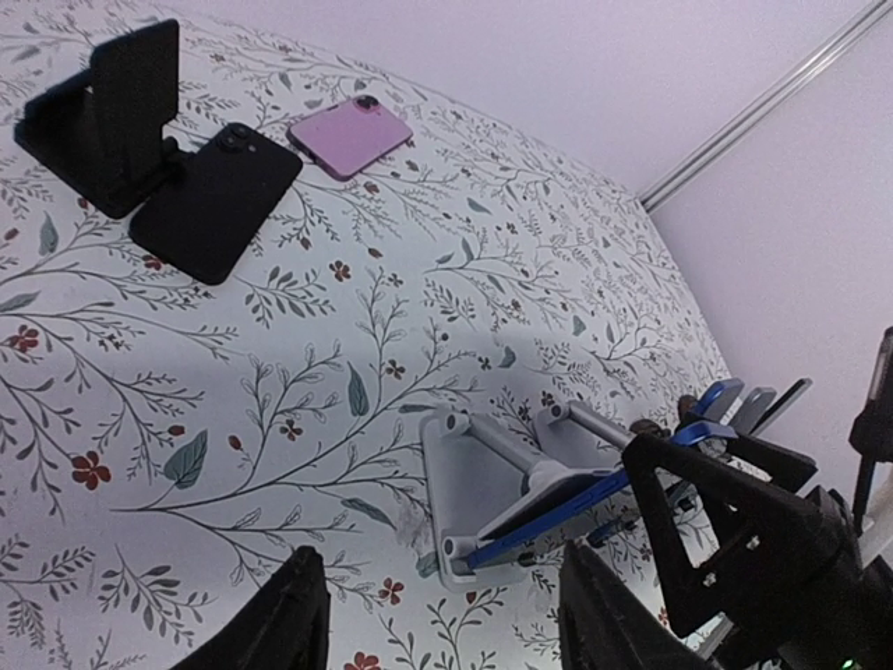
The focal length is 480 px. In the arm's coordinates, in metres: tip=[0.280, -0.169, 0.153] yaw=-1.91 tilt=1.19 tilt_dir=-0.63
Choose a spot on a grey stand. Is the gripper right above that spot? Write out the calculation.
Grey stand: pixel (475, 482)
Where the gripper would land: (259, 594)
Offset right in the picture ~ 0.125 m
Offset up in the picture ~ 0.084 m
Picture right, in the arm's axes = (cos(yaw), sin(yaw)) = (cos(-1.91), sin(-1.91)) = (-0.333, -0.943)
Picture up, in the arm's axes = (-sin(yaw), cos(yaw)) = (0.943, -0.333)
Move = offset right * picture right + offset up * picture up = 0.125 * (-0.333, -0.943) + 0.084 * (0.943, -0.333) = (0.038, -0.146) m
New position = tip + move = (0.280, -0.169) + (0.038, -0.146) = (0.318, -0.315) m
Distance to move = sqrt(0.038**2 + (-0.146)**2) = 0.151 m
Lined up (within 0.02 m)? 0.151 >= 0.02, so no
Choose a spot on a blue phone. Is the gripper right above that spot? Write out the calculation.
Blue phone: pixel (558, 505)
Where the gripper would land: (259, 594)
Offset right in the picture ~ 0.109 m
Offset up in the picture ~ 0.046 m
Picture right, in the arm's axes = (cos(yaw), sin(yaw)) = (cos(-1.91), sin(-1.91)) = (-0.333, -0.943)
Picture up, in the arm's axes = (-sin(yaw), cos(yaw)) = (0.943, -0.333)
Move = offset right * picture right + offset up * picture up = 0.109 * (-0.333, -0.943) + 0.046 * (0.943, -0.333) = (0.007, -0.118) m
New position = tip + move = (0.280, -0.169) + (0.007, -0.118) = (0.287, -0.287) m
Distance to move = sqrt(0.007**2 + (-0.118)**2) = 0.118 m
Lined up (within 0.02 m)? 0.118 >= 0.02, so no
